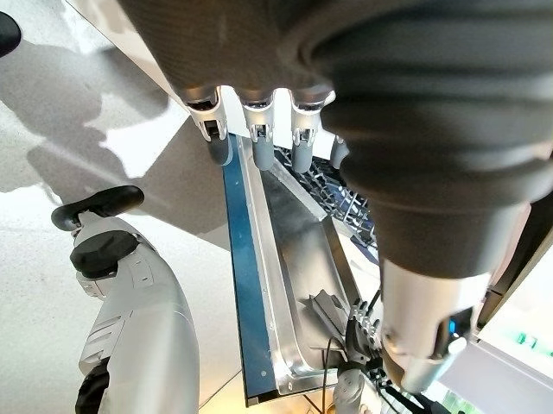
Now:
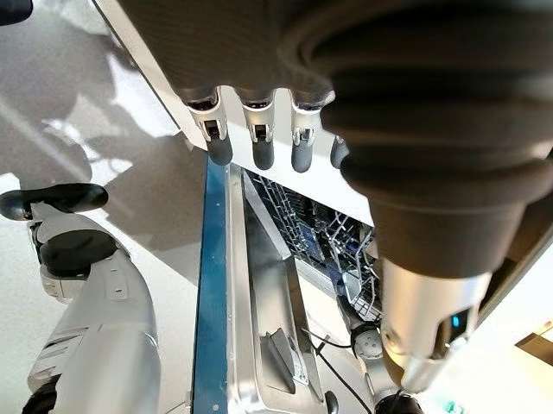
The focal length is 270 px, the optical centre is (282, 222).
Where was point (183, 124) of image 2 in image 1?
hidden
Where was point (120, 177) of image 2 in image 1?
[149, 173]
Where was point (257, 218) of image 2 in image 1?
[284, 186]
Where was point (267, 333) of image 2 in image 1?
[310, 295]
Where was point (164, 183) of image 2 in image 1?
[189, 169]
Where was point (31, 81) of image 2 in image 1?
[42, 102]
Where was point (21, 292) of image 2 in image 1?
hidden
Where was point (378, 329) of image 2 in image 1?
hidden
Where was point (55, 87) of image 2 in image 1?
[65, 101]
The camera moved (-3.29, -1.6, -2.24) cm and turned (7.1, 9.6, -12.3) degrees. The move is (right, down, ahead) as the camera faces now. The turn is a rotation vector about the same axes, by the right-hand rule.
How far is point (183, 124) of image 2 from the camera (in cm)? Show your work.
In image 1: hidden, so can't triangulate
Depth by eye ≈ 61.4 cm
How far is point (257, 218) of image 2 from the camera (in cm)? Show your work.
In image 1: (284, 186)
Lens distortion: small
Without the rotation = (284, 186) rotated by (-7.1, -9.6, 12.3) degrees = (243, 216)
Shift in x = 243 − 257 = -14 px
Pixels from centre = 243 − 282 = -39 px
Depth = (focal length × move right − pixels from centre × move ahead) / shift = (270 × (-3.29) − (-39) × (-2.24)) / (-14) = (-888.3 − 87.36) / (-14) = -975.66 / (-14) = 69.7 cm
